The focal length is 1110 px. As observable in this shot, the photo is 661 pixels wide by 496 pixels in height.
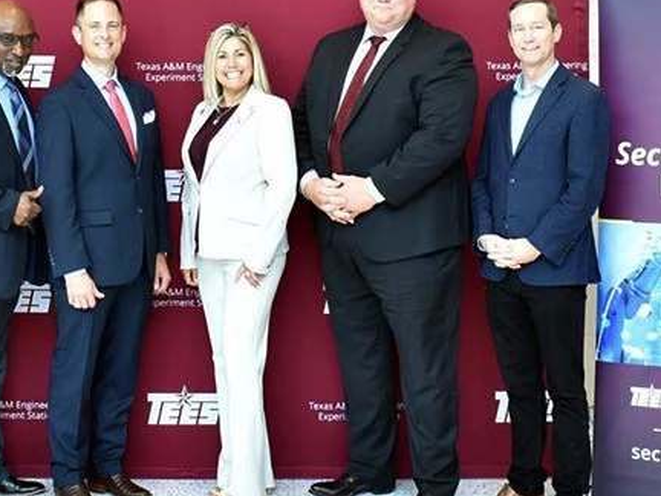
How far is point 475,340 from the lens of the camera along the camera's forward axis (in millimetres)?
4290

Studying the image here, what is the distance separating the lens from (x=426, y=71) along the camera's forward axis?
3.68 m

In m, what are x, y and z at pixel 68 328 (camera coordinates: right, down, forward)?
(-0.88, 0.27, 3.66)

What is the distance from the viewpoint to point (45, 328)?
410 centimetres

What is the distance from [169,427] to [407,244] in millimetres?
1200

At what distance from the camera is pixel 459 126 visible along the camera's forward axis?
3649 millimetres

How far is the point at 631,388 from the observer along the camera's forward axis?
3887mm

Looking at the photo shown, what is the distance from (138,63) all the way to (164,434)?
1.39 m

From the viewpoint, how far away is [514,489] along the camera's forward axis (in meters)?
3.88

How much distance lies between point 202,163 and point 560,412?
1422 millimetres

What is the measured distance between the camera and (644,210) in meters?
3.81

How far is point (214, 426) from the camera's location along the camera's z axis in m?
4.19

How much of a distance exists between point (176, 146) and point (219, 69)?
0.52 meters

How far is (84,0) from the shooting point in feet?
11.8

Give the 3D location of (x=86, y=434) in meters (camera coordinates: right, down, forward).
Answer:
(-0.84, 0.64, 3.79)

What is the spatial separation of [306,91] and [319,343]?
968 mm

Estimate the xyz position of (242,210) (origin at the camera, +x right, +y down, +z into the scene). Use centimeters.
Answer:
(-29, -12, 366)

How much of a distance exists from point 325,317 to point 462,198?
29.3 inches
